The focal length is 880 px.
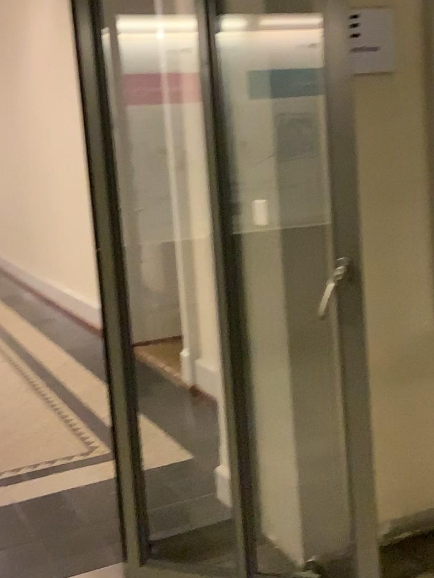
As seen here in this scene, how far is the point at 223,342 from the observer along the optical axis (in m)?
2.54

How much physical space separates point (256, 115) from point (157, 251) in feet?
6.87

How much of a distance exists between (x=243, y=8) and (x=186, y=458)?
75.0 inches

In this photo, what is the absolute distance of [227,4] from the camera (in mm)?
2743

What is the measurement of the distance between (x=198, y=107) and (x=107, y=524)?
1706mm

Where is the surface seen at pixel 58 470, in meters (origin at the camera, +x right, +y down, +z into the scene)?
(-0.70, 0.80, 3.93)

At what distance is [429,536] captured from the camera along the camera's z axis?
3.10 m

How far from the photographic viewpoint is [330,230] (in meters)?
2.34

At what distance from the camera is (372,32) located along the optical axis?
2.83 m

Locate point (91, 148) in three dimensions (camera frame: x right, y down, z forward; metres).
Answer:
(-0.40, -0.44, 2.76)

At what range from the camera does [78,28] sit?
266 cm

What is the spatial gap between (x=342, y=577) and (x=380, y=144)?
139 centimetres

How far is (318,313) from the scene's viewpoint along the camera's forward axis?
9.20ft

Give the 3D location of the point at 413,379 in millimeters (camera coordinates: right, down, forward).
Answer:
(686, 316, 3081)

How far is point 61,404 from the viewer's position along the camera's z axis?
4832mm

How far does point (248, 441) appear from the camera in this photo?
271 cm
